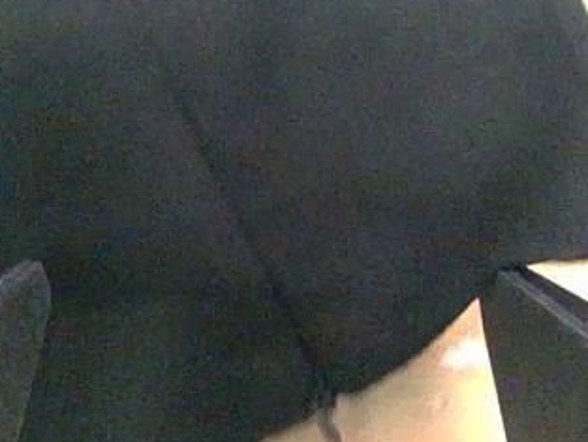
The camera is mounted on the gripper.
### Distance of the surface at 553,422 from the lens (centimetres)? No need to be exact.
11 cm

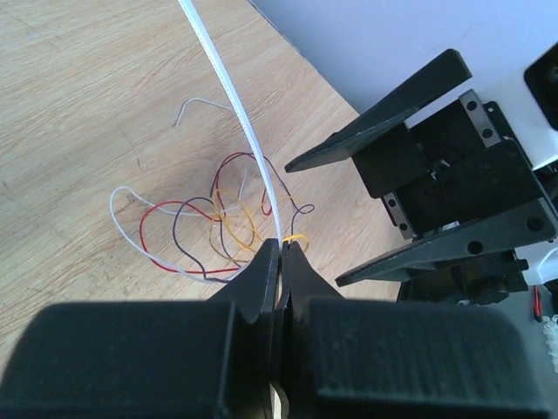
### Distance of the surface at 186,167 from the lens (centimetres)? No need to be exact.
40 cm

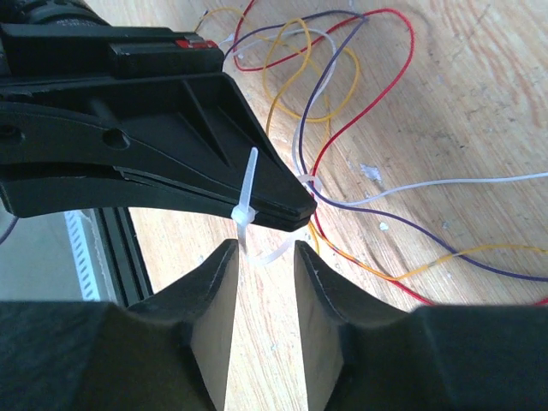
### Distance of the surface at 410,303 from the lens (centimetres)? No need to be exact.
20 cm

